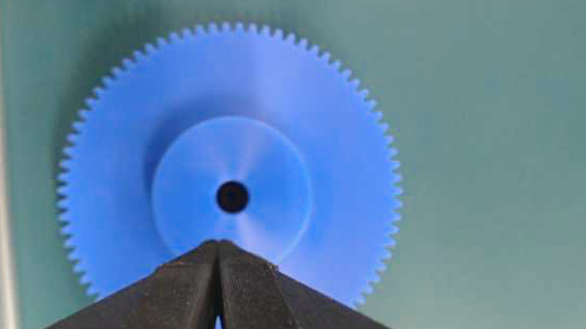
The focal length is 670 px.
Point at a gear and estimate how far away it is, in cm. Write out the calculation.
Pixel: (233, 135)
Edge pixels: (66, 157), (397, 166)
Apparent span = sqrt((397 - 66)^2 + (166 - 157)^2) = 331 px
Actual span ≈ 12.0 cm
Depth = focal length * actual span / apparent span = 670 * 12.0 / 331 = 24.3 cm
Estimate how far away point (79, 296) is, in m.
0.256
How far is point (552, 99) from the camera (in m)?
0.260
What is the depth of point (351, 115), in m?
0.245
